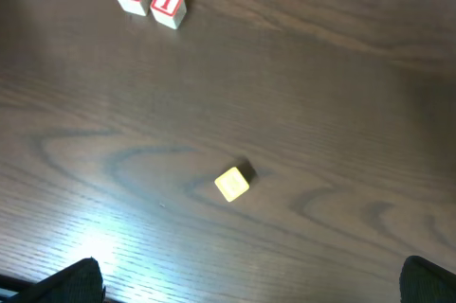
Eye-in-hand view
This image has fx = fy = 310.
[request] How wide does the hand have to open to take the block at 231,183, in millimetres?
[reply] 30 millimetres
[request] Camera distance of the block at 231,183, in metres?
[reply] 0.35 metres
